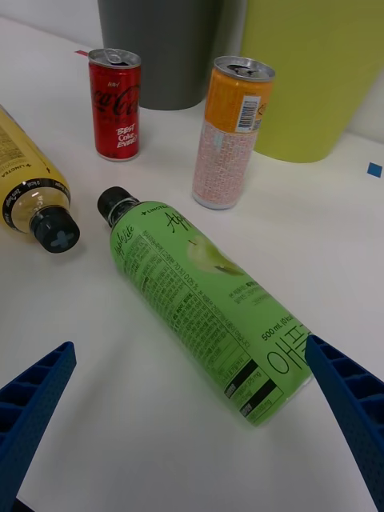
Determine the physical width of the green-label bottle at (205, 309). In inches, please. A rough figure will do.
2 inches.
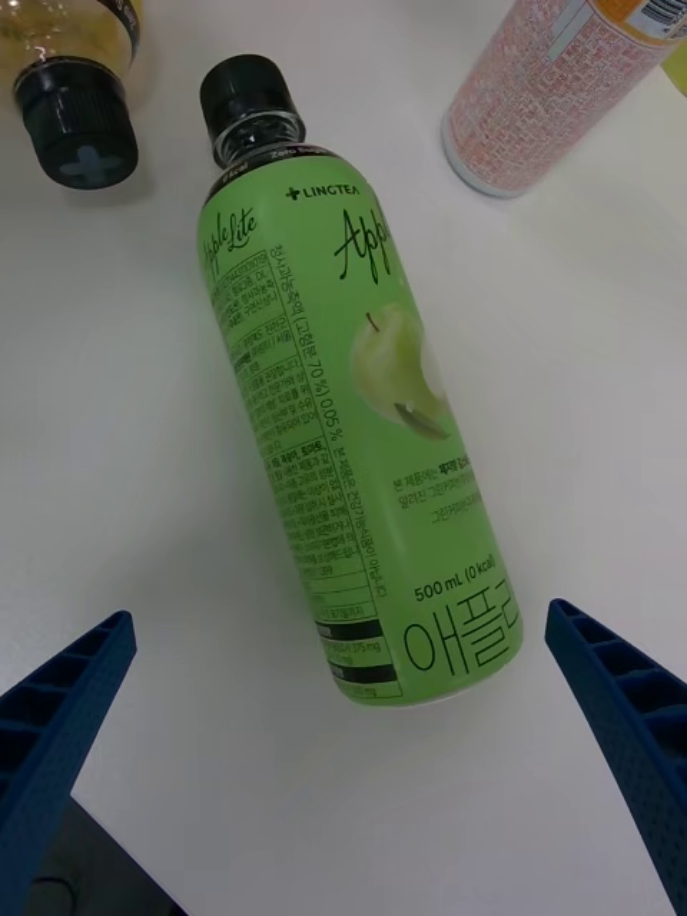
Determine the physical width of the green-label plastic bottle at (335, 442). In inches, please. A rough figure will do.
2 inches.
